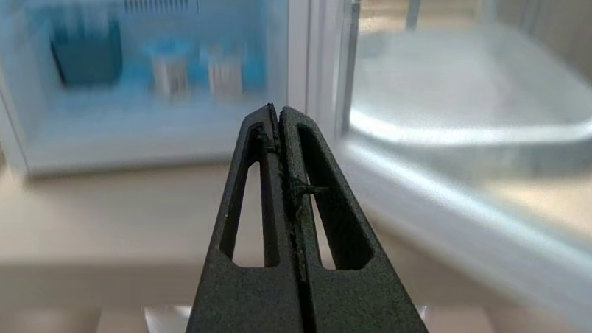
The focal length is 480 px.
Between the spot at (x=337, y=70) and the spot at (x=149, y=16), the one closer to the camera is the spot at (x=337, y=70).
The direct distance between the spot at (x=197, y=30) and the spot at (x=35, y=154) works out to 288mm.
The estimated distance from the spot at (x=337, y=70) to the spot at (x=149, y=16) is 326mm.
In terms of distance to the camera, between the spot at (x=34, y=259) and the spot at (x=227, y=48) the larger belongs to the spot at (x=227, y=48).
